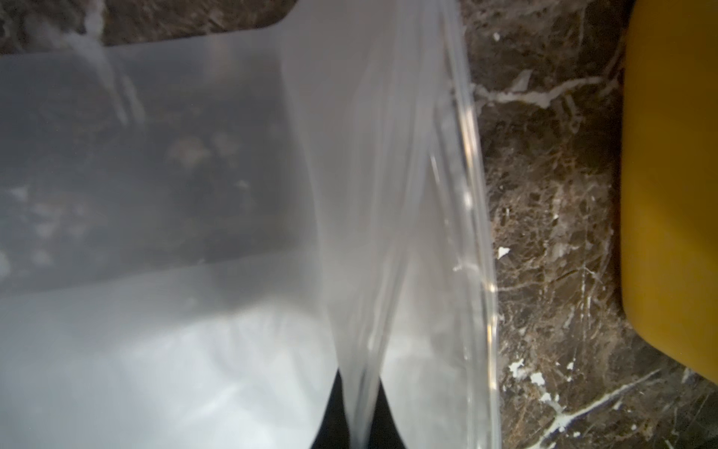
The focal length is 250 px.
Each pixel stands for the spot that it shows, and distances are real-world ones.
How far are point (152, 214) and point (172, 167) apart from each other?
0.02m

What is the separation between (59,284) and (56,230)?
0.02m

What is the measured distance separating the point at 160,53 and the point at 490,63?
0.14 m

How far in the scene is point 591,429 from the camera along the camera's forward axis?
0.20m

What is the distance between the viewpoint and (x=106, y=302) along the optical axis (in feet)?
0.33

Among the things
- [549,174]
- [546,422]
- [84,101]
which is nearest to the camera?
[84,101]

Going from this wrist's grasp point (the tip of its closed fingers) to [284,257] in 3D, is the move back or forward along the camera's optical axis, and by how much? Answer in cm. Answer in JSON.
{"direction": "forward", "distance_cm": 2.0}

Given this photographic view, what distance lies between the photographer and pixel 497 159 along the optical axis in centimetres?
13.2

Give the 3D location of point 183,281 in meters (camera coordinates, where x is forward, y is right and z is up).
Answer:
(0.107, -0.072, -0.025)

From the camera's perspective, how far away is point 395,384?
14.6 cm

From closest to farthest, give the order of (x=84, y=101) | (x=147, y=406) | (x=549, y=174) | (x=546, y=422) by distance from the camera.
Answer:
(x=84, y=101)
(x=147, y=406)
(x=549, y=174)
(x=546, y=422)

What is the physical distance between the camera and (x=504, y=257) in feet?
0.48

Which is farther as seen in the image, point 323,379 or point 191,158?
point 323,379

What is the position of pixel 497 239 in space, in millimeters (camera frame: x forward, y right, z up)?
(142, 82, -12)

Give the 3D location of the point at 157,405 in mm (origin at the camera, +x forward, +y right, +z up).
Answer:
(113, -88, -79)

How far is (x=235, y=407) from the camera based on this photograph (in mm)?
122

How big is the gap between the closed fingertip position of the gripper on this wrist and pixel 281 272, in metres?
0.05

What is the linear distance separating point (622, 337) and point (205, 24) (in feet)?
1.02

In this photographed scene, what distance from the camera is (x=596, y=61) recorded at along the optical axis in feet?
0.44

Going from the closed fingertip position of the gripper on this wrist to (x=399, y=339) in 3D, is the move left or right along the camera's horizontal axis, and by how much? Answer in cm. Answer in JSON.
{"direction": "right", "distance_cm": 2.6}

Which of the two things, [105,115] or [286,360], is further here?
[286,360]

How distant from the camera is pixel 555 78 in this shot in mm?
131

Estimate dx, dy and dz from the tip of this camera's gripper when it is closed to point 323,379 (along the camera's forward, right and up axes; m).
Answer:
(0.036, -0.015, -0.029)

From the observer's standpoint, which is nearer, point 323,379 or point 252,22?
point 252,22

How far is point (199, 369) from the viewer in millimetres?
115

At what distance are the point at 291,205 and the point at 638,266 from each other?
204 mm

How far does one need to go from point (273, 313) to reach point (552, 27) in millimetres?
190
